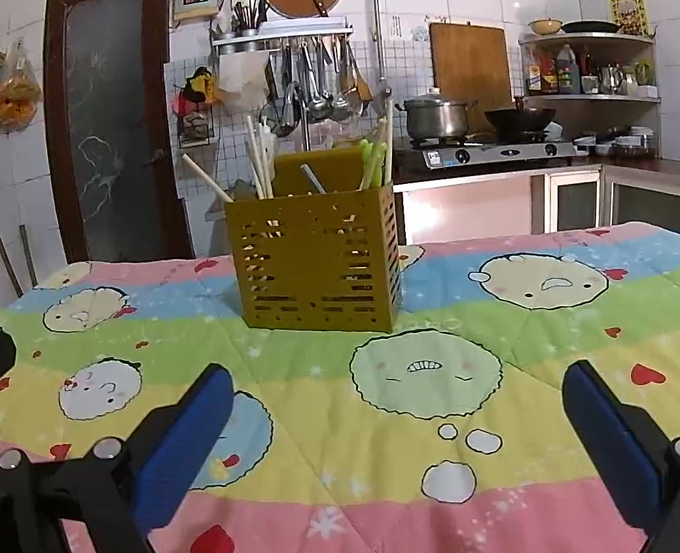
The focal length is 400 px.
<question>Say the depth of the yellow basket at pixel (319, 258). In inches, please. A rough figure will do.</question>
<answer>Approx. 14in.</answer>
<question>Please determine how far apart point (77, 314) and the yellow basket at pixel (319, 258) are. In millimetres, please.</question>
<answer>Approx. 368mm.</answer>
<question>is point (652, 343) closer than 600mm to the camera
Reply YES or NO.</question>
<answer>YES.</answer>
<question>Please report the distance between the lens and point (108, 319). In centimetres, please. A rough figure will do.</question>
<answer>Approx. 45cm.</answer>
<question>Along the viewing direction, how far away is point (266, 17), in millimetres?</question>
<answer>Approx. 1449mm.</answer>
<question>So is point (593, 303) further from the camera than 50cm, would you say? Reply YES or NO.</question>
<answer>NO.</answer>
